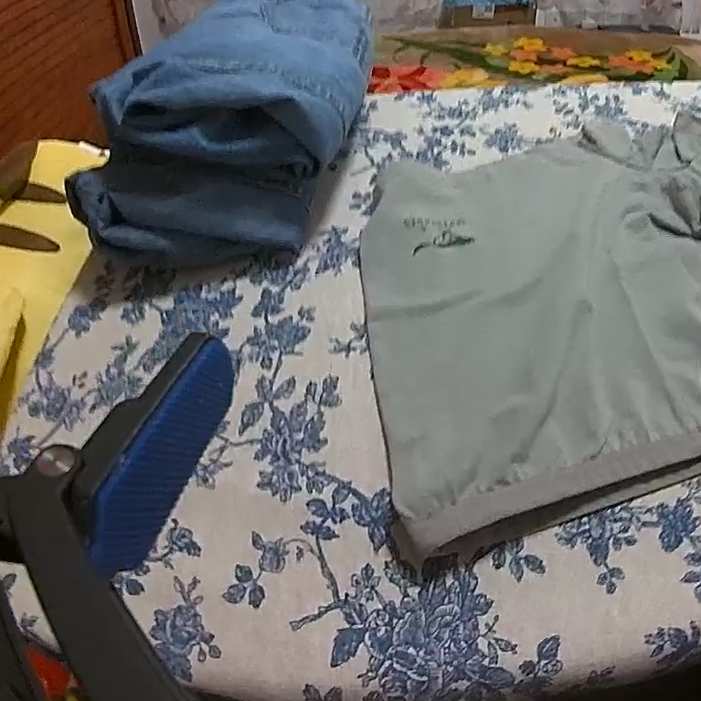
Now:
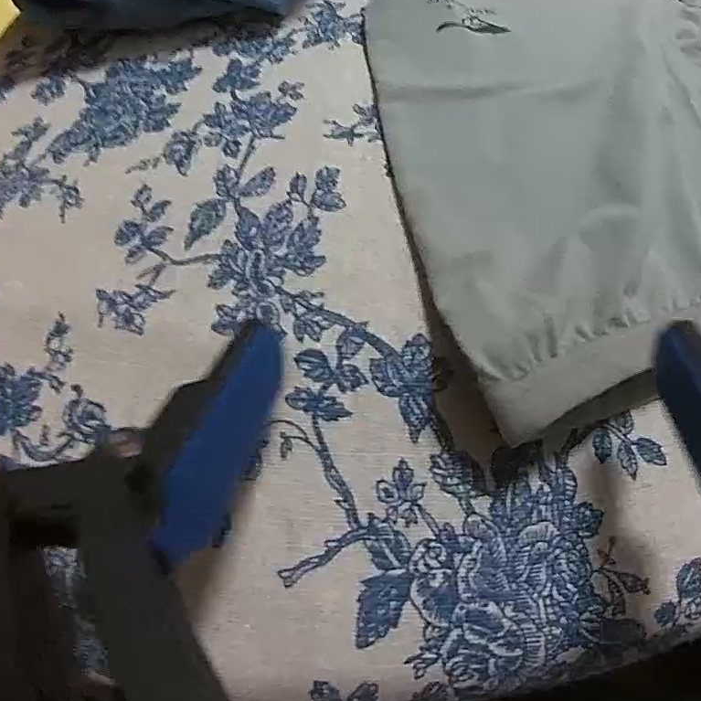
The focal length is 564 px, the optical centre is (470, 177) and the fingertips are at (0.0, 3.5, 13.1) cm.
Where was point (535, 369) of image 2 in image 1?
[438, 513]
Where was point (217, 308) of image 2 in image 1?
[259, 473]
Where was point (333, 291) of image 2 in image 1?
[331, 461]
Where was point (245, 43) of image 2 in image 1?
[273, 272]
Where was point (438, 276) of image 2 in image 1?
[392, 453]
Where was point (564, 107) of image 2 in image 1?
[506, 310]
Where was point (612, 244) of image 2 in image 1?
[509, 426]
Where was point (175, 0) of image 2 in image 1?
[216, 246]
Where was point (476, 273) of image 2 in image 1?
[415, 451]
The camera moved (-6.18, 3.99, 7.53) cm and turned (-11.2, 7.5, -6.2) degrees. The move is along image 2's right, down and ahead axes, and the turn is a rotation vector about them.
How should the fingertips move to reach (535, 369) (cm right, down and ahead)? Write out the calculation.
In image 1: (438, 513)
Lens distortion: too large to triangulate
Estimated depth: about 11.9 cm
Right of the camera: about 1.4 cm
Down from the camera: about 4.2 cm
From the fingertips = (right, down, depth) - fingertips = (1.4, 4.2, 11.9) - (0.0, 3.5, 13.1) = (1.4, 0.7, -1.2) cm
Is that point where the fingertips would close? yes
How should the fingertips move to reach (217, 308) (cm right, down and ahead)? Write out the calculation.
In image 1: (259, 473)
Lens distortion: too large to triangulate
Estimated depth: about 13.6 cm
Right of the camera: about -6.7 cm
Down from the camera: about 3.5 cm
From the fingertips = (right, down, depth) - fingertips = (-6.7, 3.5, 13.6) - (0.0, 3.5, 13.1) = (-6.7, 0.0, 0.5) cm
Is that point where the fingertips would close? no
